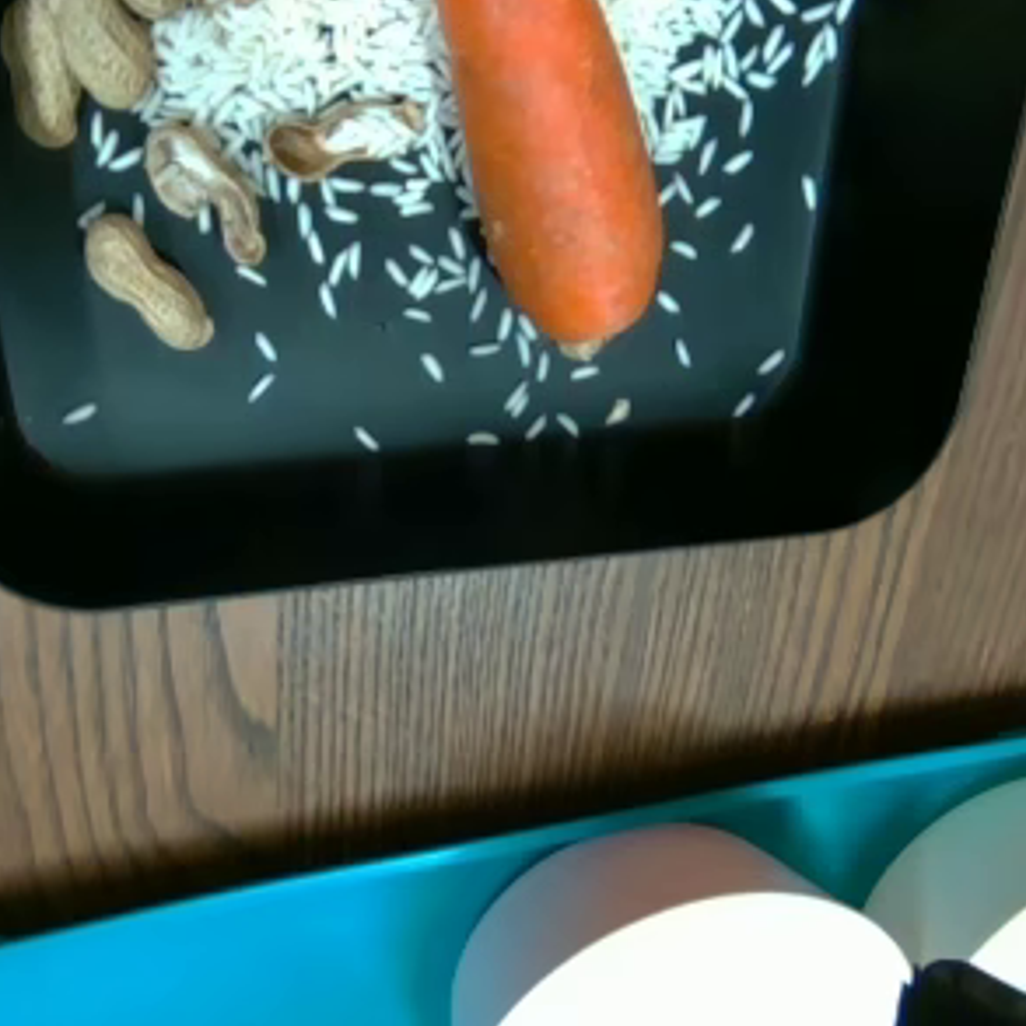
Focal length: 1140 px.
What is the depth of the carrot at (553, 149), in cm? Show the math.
Actual size ≈ 2.8 cm
Edge pixels: (474, 165), (639, 133)
Size in pixels = √((639 − 474)² + (165 − 133)²) = 168 px
Depth = focal length × actual size / size in pixels = 1140 × 2.8 / 168 = 19.0 cm
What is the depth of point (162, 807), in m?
0.27
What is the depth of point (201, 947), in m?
0.28
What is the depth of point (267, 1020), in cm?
30.1
